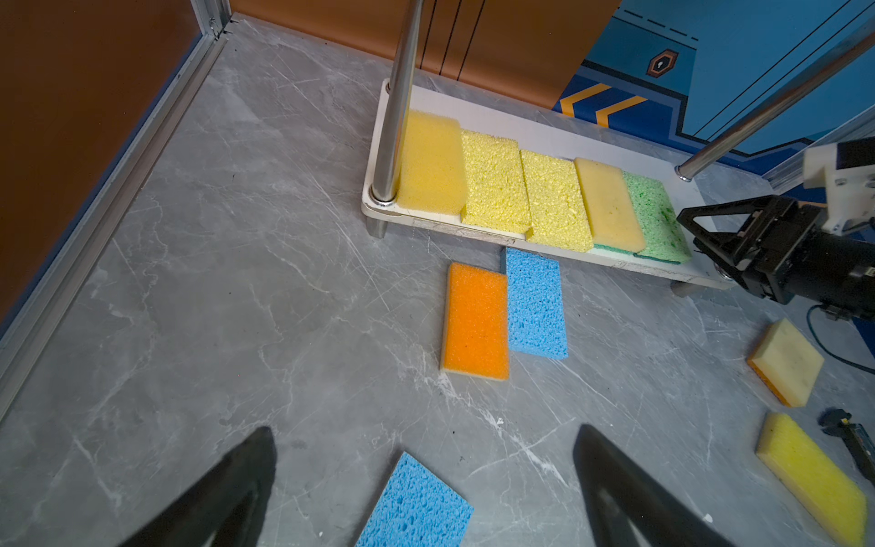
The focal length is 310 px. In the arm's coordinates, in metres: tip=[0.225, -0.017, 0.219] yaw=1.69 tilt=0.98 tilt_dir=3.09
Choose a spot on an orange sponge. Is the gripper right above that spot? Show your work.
Orange sponge: at (475, 323)
Spot straight below the gripper: (364, 445)
Error right in the picture ≈ 0.108 m
Error up in the picture ≈ 0.108 m
Picture right, in the arm's axes = (cos(yaw), sin(yaw)) = (cos(1.69), sin(1.69)) = (-0.119, 0.993)
Picture up, in the arm's axes = (-sin(yaw), cos(yaw)) = (-0.993, -0.119)
Move = error right * picture right + error up * picture up = 0.108 * (-0.119, 0.993) + 0.108 * (-0.993, -0.119) = (-0.120, 0.094) m
Goal = tip + move = (0.225, -0.017) + (-0.120, 0.094) = (0.105, 0.077) m
Length of the move = sqrt((-0.120)^2 + 0.094^2) = 0.152 m
Lined up (within 0.02 m)? 0.152 >= 0.02, so no
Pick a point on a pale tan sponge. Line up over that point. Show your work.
Pale tan sponge: at (433, 188)
Spot straight below the gripper: (364, 445)
Error right in the picture ≈ 0.041 m
Error up in the picture ≈ 0.211 m
Picture right, in the arm's axes = (cos(yaw), sin(yaw)) = (cos(1.69), sin(1.69)) = (-0.119, 0.993)
Picture up, in the arm's axes = (-sin(yaw), cos(yaw)) = (-0.993, -0.119)
Move = error right * picture right + error up * picture up = 0.041 * (-0.119, 0.993) + 0.211 * (-0.993, -0.119) = (-0.214, 0.016) m
Goal = tip + move = (0.225, -0.017) + (-0.214, 0.016) = (0.011, -0.001) m
Length of the move = sqrt((-0.214)^2 + 0.016^2) = 0.215 m
Lined up before the move (within 0.02 m)? 0.215 >= 0.02, so no
